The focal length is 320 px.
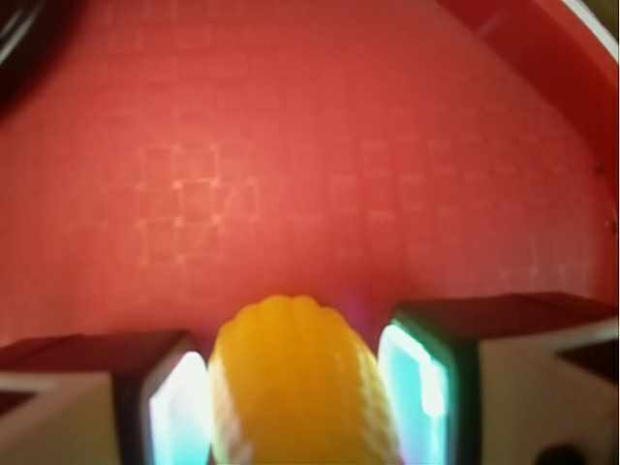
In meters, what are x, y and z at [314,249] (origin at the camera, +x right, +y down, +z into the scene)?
(0.004, 0.003, 0.071)

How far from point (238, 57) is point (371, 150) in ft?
0.126

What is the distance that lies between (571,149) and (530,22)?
34 mm

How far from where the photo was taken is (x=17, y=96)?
0.069 m

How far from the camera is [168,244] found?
0.069 m

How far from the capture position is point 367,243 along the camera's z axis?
7.2cm

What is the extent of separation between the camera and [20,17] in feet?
0.198

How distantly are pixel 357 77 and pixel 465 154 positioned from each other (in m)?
0.032

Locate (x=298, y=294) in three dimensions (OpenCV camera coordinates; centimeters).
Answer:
(0.1, 1.3, 7.0)

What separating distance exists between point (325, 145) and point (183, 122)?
0.108 ft

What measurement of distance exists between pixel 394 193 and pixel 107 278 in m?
0.067

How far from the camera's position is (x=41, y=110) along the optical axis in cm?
7.0

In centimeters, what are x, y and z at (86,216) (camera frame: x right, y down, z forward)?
(-4.6, -0.5, 6.8)

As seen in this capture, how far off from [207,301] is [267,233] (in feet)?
0.064

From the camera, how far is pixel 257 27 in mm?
76

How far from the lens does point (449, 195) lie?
0.074 meters

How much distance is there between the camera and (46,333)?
0.065 m

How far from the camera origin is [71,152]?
6.9 centimetres
